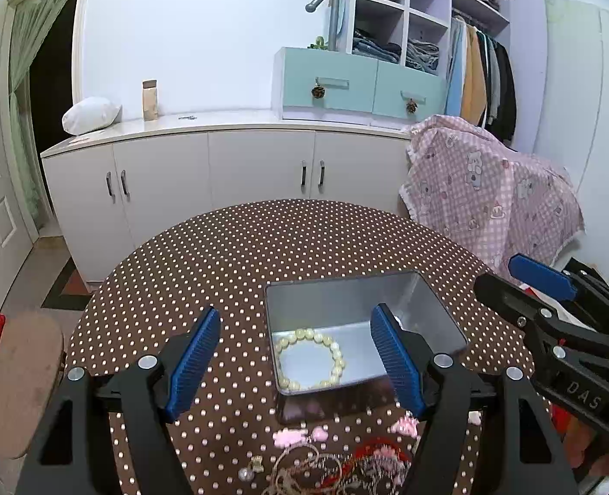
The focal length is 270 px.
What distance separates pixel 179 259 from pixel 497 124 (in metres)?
1.445

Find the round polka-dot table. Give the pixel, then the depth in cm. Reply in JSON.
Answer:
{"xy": [224, 250], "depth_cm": 34.4}

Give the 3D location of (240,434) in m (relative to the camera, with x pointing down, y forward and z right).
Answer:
(0.140, 0.159, -0.046)

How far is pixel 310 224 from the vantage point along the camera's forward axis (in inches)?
16.42

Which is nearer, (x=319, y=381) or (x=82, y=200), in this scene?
(x=319, y=381)

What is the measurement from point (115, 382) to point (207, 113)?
4.193ft

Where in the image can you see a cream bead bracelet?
(310, 359)

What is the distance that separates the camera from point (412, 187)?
1038 millimetres

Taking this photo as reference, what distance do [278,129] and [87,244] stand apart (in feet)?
3.209

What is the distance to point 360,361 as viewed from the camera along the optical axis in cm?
22.3

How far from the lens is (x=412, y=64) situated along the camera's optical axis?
2.924 ft

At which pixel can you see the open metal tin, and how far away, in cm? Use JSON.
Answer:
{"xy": [337, 293], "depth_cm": 22.5}

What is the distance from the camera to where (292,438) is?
156 millimetres

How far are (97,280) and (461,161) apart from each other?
168.0cm

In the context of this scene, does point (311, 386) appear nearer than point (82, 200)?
Yes

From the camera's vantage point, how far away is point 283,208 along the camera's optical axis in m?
0.455

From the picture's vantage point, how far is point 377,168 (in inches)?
39.73

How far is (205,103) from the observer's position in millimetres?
1120

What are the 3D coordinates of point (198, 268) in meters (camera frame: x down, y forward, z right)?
(0.026, 0.309, -0.129)

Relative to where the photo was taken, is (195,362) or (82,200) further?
(82,200)
